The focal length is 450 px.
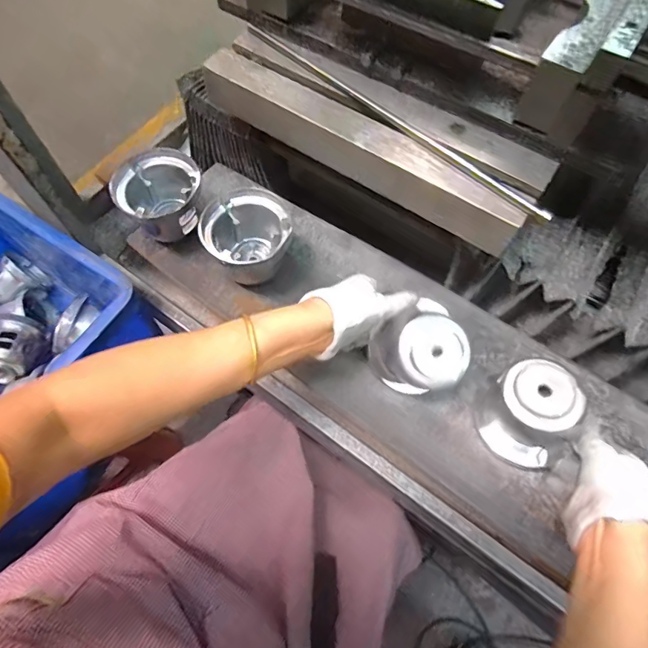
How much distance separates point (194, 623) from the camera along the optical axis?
44.4cm

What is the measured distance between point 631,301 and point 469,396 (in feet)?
0.56

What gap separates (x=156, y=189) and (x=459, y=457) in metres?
0.43

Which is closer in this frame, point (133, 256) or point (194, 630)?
point (194, 630)

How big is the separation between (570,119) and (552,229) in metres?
0.12

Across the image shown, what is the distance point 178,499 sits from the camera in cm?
53.2

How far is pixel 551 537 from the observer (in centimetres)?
42.1

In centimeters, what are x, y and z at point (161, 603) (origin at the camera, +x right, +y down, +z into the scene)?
(-15.5, 26.3, 44.5)

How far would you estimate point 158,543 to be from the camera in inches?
18.88

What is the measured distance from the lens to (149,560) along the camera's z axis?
0.47 metres

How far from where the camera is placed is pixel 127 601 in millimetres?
391

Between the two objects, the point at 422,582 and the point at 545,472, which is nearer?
the point at 545,472

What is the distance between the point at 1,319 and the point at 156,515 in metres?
0.40

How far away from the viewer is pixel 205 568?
482mm

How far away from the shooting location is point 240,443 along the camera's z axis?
59.6 centimetres

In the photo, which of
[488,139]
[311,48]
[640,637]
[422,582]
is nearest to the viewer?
[640,637]

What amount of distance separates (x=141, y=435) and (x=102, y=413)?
0.128 feet

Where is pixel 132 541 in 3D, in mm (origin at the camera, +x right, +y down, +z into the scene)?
(-197, 221, 474)

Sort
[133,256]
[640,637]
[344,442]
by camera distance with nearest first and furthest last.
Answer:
[640,637] < [344,442] < [133,256]

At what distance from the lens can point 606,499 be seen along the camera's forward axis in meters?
0.35

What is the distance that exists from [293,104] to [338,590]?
0.53 meters

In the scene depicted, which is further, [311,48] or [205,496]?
[205,496]

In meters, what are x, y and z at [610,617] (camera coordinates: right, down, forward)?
(0.187, 0.191, 0.319)
